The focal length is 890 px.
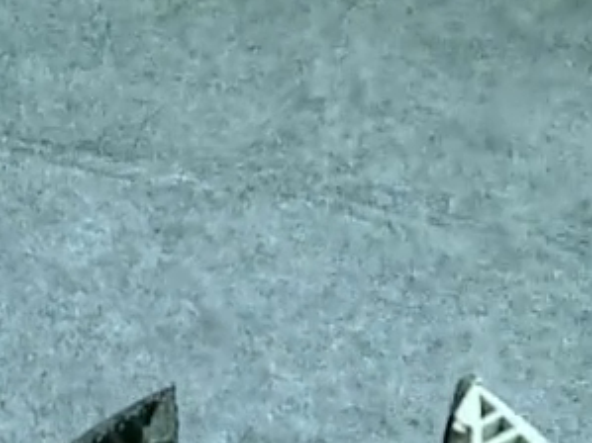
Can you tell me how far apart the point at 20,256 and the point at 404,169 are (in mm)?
137

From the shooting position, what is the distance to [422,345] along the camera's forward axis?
0.302 metres

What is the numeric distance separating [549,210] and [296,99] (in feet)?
0.311

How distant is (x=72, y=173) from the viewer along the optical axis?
1.032ft

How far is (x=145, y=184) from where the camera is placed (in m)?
0.314

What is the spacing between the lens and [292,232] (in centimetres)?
31.0

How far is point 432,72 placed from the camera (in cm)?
32.3

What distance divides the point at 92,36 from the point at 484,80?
14.0 centimetres

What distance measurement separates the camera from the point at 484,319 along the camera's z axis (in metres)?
0.304

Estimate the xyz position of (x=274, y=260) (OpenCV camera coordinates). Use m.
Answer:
(-0.007, 0.013, 0.308)

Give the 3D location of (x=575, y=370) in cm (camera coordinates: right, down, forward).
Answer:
(9.2, 5.0, 30.1)

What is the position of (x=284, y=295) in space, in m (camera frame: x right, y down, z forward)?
(-0.004, 0.025, 0.305)

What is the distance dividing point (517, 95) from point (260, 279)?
11.0 cm

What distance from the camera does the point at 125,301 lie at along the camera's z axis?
0.304m

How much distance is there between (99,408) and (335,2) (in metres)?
0.166

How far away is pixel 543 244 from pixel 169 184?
130mm

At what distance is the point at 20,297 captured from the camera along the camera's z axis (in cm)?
30.5

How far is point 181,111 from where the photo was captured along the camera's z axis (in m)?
0.320
